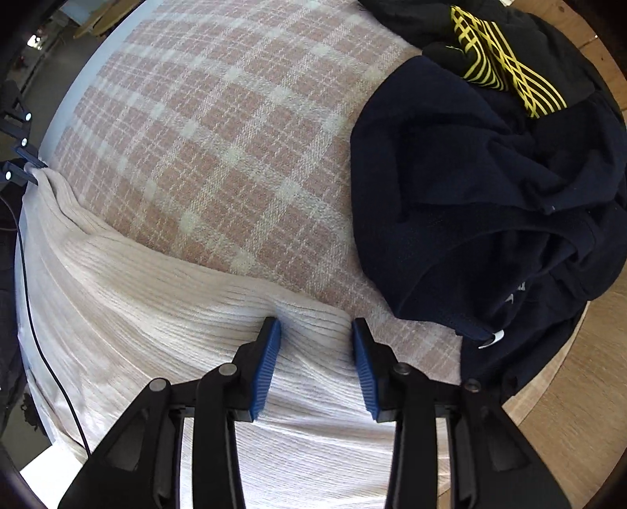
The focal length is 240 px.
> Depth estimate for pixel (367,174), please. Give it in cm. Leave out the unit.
12.4
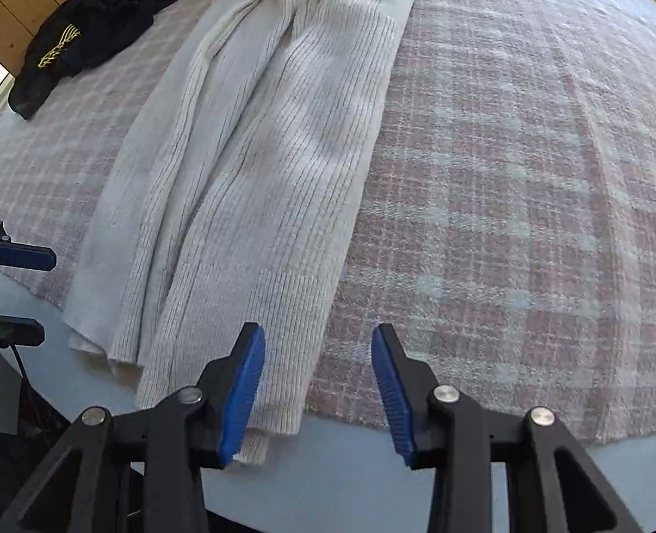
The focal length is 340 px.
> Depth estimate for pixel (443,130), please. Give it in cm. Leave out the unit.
20.9
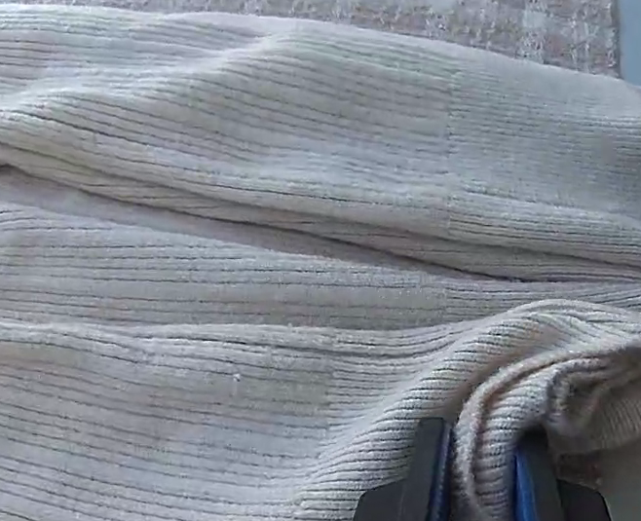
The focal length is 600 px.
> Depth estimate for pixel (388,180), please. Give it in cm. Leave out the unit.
16.9
